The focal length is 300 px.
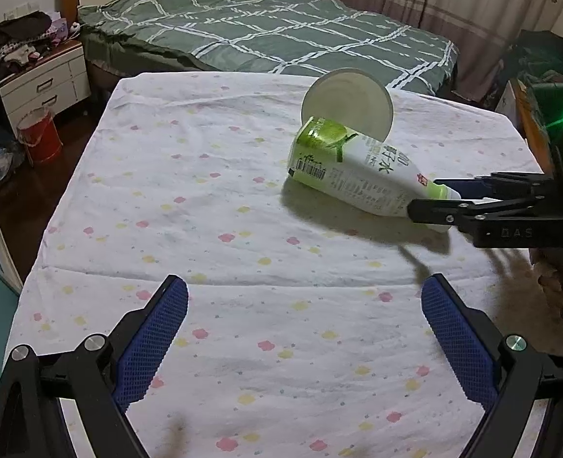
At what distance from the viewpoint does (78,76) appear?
132.1cm

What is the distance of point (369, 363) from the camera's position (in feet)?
0.570

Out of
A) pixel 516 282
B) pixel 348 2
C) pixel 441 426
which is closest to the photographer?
pixel 441 426

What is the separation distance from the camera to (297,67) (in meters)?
0.879

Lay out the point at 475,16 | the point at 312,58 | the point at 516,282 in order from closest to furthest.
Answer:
the point at 516,282 → the point at 312,58 → the point at 475,16

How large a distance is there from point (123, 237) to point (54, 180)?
1.437m

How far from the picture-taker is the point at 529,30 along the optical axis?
5.179ft

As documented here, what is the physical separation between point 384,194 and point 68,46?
1922 millimetres

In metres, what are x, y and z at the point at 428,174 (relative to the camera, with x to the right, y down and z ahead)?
(0.162, -0.058, 0.302)

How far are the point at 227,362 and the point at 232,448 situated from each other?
5.5 cm

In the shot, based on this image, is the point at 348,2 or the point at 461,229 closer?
the point at 461,229

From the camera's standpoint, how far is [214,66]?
908 mm

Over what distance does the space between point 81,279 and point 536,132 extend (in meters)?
1.493

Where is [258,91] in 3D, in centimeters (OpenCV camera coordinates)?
(-3.0, -17.1, 34.8)

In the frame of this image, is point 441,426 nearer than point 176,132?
Yes

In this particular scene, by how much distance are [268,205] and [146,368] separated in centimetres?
18.3

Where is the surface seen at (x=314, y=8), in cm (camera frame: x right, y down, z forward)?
(20.4, -147.0, 161.6)

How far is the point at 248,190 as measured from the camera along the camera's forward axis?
25.8cm

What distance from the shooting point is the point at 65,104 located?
134.8 centimetres

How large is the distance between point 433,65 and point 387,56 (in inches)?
8.78

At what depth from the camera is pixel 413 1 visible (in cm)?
206.2

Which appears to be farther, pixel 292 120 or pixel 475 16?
pixel 475 16

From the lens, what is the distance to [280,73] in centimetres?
84.7
